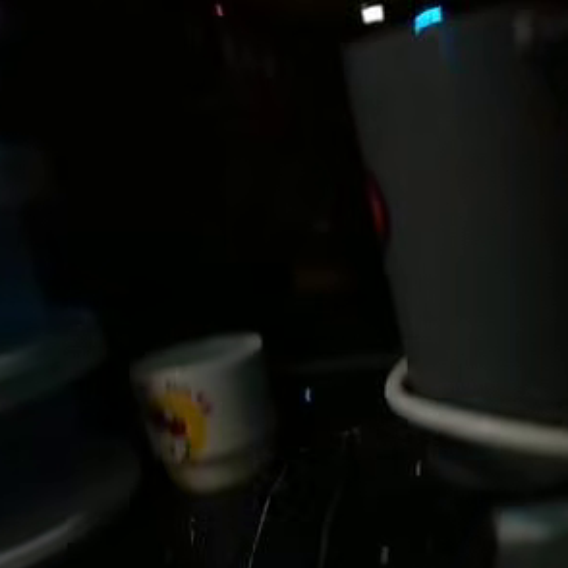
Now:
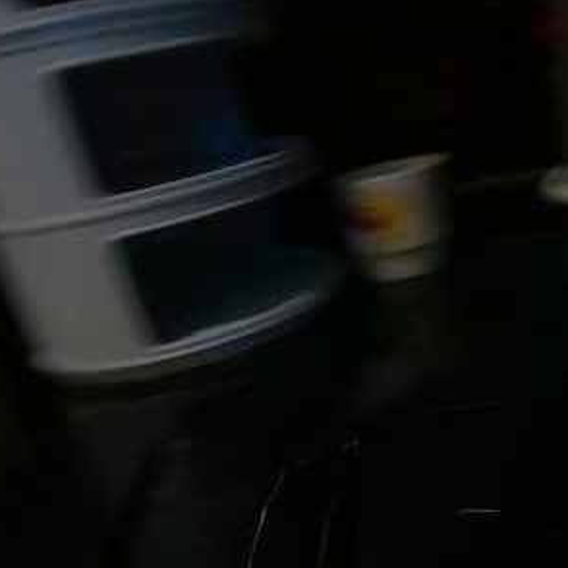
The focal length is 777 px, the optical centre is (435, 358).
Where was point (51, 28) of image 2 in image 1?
out of view
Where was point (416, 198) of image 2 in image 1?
[223, 397]
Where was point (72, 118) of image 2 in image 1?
out of view
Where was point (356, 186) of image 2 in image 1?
[155, 379]
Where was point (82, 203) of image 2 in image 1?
out of view
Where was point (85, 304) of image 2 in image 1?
out of view
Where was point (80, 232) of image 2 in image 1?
out of view
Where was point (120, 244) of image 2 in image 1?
out of view
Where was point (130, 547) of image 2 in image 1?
out of view
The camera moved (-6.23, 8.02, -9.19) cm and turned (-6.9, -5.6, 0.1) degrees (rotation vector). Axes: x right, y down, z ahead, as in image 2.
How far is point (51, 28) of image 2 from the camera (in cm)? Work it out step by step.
In image 1: out of view, so can't triangulate
Depth by eye ≈ 41.8 cm
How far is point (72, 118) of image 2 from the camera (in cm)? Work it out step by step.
In image 1: out of view, so can't triangulate
Depth by eye ≈ 43.5 cm
